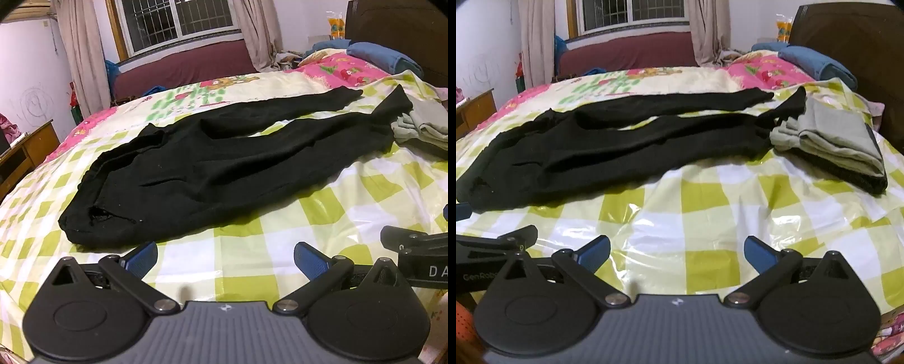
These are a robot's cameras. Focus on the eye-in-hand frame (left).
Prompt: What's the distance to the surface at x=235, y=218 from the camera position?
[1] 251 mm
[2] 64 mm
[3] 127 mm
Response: [1] 251 mm

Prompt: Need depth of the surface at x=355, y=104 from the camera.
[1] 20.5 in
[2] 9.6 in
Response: [1] 20.5 in

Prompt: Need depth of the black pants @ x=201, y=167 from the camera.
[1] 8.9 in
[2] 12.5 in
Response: [2] 12.5 in

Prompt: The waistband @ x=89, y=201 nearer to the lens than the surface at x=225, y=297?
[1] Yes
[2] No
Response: [2] No

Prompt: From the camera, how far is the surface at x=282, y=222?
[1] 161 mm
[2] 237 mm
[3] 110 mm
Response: [2] 237 mm

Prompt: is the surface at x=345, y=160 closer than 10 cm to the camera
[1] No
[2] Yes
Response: [1] No

